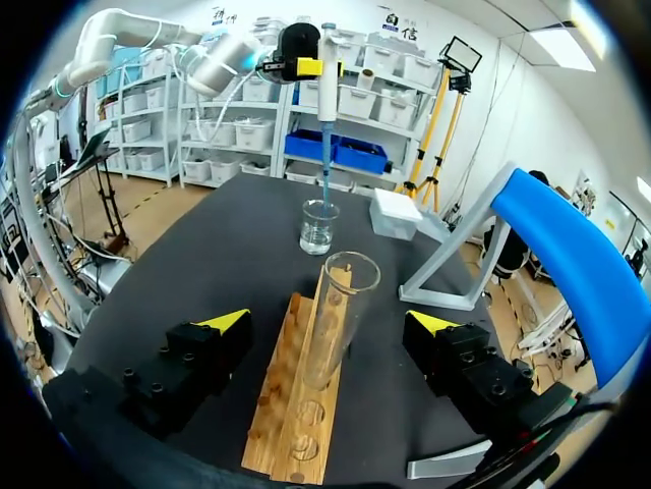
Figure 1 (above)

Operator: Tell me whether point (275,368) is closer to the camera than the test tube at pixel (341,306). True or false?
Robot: false
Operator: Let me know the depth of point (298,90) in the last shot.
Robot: 1.482 metres
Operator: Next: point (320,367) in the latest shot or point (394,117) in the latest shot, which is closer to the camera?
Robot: point (320,367) in the latest shot
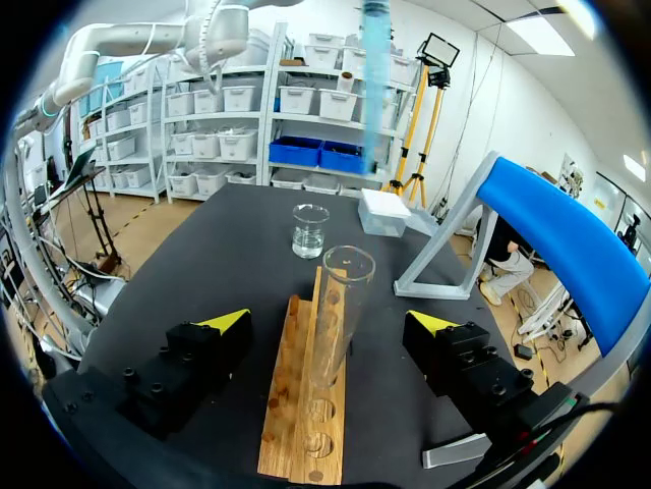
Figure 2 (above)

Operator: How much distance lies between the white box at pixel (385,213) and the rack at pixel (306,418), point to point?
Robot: 0.429 metres
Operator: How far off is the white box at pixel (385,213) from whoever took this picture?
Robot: 0.474 metres
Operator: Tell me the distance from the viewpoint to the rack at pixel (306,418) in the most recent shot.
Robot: 0.114 metres
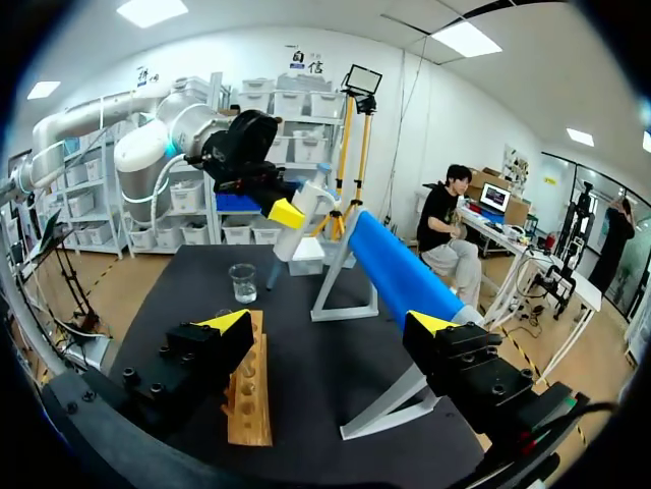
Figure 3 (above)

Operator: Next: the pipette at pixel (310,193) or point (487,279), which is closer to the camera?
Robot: the pipette at pixel (310,193)
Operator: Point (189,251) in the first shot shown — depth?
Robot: 0.331 metres
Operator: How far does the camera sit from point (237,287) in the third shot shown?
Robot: 0.476 metres
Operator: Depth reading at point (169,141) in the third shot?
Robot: 0.256 metres
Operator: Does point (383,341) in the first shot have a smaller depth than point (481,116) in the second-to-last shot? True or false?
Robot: true
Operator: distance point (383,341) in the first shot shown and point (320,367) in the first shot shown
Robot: 0.191 metres
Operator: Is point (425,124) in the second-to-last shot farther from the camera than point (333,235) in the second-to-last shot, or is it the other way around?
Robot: point (425,124) in the second-to-last shot
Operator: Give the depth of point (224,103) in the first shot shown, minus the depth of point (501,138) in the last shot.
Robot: -1.161 metres
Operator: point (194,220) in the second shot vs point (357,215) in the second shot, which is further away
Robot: point (357,215) in the second shot
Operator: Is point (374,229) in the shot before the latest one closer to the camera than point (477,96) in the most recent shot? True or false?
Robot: true
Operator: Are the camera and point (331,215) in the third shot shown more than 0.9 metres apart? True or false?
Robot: true
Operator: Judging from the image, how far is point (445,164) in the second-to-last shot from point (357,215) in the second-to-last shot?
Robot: 2.144 metres
